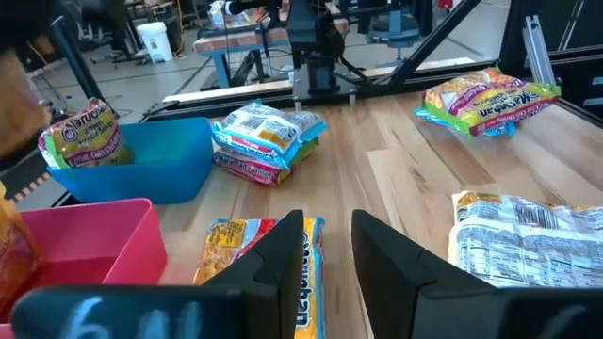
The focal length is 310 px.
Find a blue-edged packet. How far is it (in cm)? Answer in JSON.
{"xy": [267, 132], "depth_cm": 38.6}
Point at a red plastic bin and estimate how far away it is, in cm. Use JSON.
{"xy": [99, 239], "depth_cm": 31.6}
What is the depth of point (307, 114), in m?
0.430
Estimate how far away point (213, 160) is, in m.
0.454
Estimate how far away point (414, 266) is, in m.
0.067
